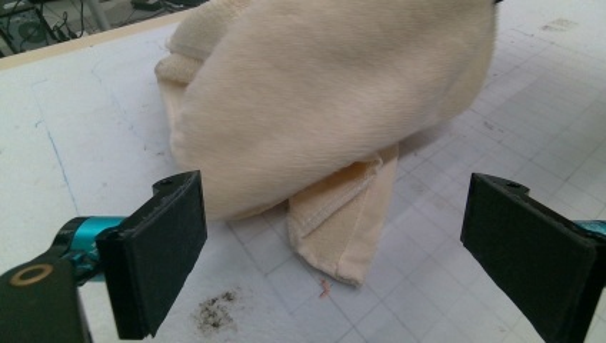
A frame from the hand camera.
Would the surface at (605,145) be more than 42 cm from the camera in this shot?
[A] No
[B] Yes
A

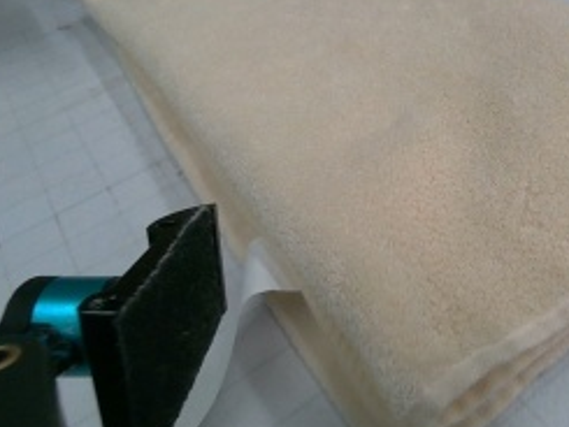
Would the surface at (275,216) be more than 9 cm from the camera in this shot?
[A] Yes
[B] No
A

